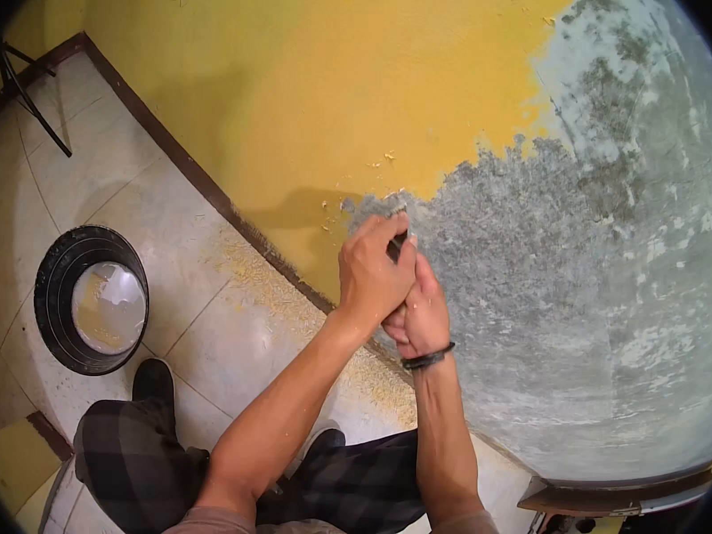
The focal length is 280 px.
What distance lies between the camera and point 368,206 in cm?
38.0

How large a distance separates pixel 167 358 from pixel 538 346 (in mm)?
757

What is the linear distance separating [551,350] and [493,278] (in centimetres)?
19.9

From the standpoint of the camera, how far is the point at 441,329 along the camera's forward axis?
288 millimetres

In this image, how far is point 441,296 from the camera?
31.0 centimetres

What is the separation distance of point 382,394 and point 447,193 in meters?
0.668

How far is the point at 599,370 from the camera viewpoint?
32.7 centimetres

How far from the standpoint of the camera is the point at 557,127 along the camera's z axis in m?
0.174

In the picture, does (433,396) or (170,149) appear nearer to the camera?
(433,396)

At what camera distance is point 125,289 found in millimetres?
1119

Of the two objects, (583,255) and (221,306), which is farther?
(221,306)

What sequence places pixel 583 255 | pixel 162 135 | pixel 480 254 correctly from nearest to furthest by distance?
pixel 583 255, pixel 480 254, pixel 162 135

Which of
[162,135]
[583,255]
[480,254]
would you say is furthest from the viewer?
[162,135]

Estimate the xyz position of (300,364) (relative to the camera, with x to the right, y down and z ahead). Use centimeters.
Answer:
(-5.7, 10.0, 26.6)

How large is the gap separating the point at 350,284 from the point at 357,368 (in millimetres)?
534

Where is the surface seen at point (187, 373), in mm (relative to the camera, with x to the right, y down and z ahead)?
(-383, 243, 505)

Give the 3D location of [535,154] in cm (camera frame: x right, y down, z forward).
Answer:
(17.5, -10.9, 20.7)

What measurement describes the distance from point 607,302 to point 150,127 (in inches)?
42.12

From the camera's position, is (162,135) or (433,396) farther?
(162,135)

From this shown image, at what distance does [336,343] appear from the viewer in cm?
26.3

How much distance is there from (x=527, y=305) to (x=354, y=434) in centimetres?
60.9

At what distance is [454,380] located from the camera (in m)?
0.284

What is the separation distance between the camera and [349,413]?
705 millimetres
